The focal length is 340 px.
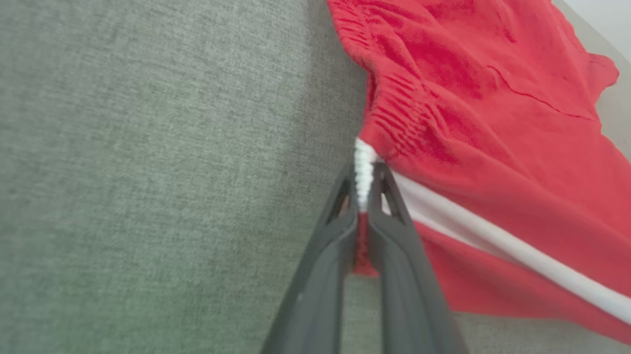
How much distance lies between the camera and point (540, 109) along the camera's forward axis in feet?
0.669

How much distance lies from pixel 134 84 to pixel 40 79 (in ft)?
0.079

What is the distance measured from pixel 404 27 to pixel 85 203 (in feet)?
0.470

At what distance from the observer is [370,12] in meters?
0.153

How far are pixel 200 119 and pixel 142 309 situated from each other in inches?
2.43

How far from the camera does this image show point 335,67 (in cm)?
14.8

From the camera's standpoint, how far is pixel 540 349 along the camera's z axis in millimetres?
176

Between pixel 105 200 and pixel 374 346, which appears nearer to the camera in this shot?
pixel 105 200

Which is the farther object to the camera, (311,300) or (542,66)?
(542,66)

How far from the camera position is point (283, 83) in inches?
5.32

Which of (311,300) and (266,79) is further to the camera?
(266,79)

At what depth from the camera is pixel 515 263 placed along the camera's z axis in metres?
0.124

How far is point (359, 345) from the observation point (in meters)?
0.128

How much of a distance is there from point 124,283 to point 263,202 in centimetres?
4.7

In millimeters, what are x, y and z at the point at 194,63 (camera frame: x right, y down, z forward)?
(-42, -41, 122)

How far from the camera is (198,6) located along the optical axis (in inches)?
5.00

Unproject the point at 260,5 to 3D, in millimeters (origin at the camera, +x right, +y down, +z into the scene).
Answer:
(-22, -72, 139)
